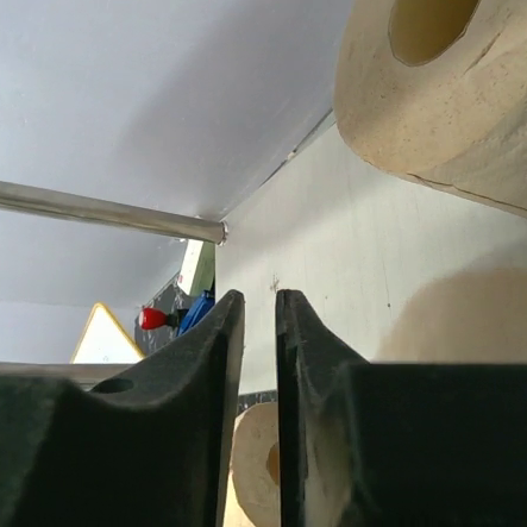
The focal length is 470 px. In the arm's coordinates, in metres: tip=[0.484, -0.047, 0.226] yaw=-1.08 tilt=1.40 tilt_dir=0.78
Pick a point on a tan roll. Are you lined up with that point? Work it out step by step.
Tan roll: pixel (500, 83)
Going straight down, the gripper lands at: (521, 334)
Gap right in the picture ≈ 0.072 m (measured parallel to the ground, though from here the point appears left of the landing spot)
Gap up in the picture ≈ 0.049 m
Picture right, in the arm's axes = (cos(yaw), sin(yaw)) = (cos(-1.08), sin(-1.08)) = (0.471, -0.882)
Picture up, in the arm's axes = (-sin(yaw), cos(yaw)) = (0.882, 0.471)
Move = gap right × picture right + gap up × picture up = 0.072 × (0.471, -0.882) + 0.049 × (0.882, 0.471) = (0.077, -0.040) m
Goal = tip + move = (0.484, -0.047) + (0.077, -0.040) = (0.561, -0.087) m
Length of the move = √(0.077² + (-0.040)²) = 0.087 m
Lined up (within 0.02 m)? 0.087 ≥ 0.02, so no
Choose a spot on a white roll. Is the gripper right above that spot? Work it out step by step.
White roll: pixel (253, 506)
Going straight down, the gripper lands at: (521, 334)
Gap right in the picture ≈ -0.221 m
Gap up in the picture ≈ -0.098 m
Picture right, in the arm's axes = (cos(yaw), sin(yaw)) = (cos(-1.08), sin(-1.08)) = (0.471, -0.882)
Picture up, in the arm's axes = (-sin(yaw), cos(yaw)) = (0.882, 0.471)
Move = gap right × picture right + gap up × picture up = -0.221 × (0.471, -0.882) + (-0.098) × (0.882, 0.471) = (-0.191, 0.149) m
Goal = tip + move = (0.484, -0.047) + (-0.191, 0.149) = (0.293, 0.102) m
Length of the move = √((-0.191)² + 0.149²) = 0.242 m
Lined up (within 0.02 m)? 0.242 ≥ 0.02, so no
